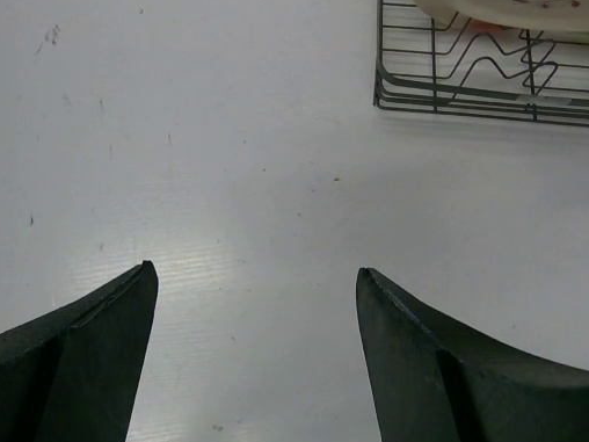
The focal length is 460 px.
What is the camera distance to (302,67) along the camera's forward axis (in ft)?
1.697

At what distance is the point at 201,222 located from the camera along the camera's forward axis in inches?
18.48

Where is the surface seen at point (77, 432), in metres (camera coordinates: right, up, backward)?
(-0.044, -0.043, -0.090)

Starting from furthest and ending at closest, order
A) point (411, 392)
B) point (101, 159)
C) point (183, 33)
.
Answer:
point (183, 33)
point (101, 159)
point (411, 392)

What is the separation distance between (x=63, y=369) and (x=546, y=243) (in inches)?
20.19

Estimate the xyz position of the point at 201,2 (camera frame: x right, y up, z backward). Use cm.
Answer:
(-11.0, 25.6, -52.6)

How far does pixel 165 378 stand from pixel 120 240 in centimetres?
14.6

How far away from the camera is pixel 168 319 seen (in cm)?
44.5

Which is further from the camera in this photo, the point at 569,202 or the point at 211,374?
the point at 569,202

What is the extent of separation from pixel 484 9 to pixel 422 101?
11.1cm

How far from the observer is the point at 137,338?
5.10 inches

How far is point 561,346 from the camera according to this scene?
0.465m

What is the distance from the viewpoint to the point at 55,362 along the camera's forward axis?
8.1cm

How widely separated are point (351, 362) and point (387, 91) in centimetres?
28.1

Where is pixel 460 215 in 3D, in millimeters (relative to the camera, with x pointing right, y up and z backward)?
(177, 6, -492)

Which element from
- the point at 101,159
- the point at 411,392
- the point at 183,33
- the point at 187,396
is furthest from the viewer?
the point at 183,33

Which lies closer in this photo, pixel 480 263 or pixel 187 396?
pixel 187 396

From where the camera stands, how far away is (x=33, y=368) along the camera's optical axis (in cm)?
7.3

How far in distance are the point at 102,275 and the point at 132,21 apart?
294mm

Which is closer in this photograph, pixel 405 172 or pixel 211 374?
pixel 211 374

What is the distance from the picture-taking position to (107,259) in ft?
1.488

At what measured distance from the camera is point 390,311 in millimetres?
108

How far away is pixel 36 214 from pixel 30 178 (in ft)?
0.133
